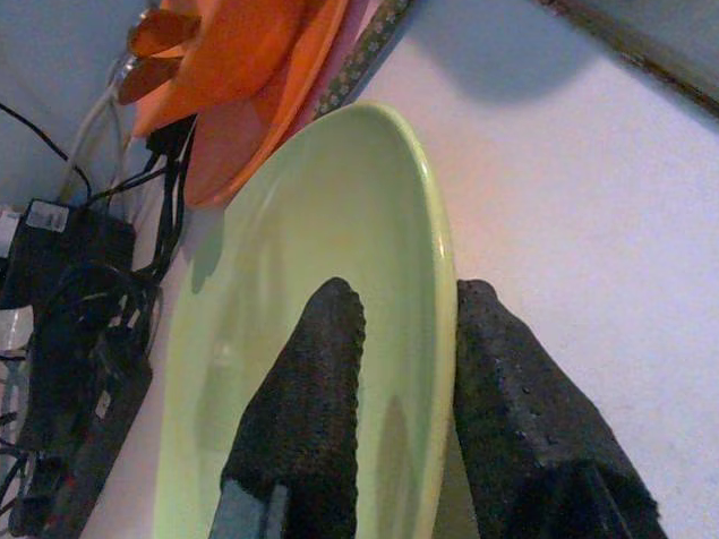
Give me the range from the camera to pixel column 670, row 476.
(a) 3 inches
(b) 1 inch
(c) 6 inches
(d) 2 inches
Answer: a
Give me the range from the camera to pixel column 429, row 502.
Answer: 3 inches
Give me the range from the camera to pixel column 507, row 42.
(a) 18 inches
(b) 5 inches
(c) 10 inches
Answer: b
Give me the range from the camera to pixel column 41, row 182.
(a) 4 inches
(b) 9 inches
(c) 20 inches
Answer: c
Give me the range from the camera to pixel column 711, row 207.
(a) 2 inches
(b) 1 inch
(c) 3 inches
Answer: c
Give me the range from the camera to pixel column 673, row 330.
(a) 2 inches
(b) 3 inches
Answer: b
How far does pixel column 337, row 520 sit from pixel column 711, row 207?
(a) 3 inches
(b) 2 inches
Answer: a
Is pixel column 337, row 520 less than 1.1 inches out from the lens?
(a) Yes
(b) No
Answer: b
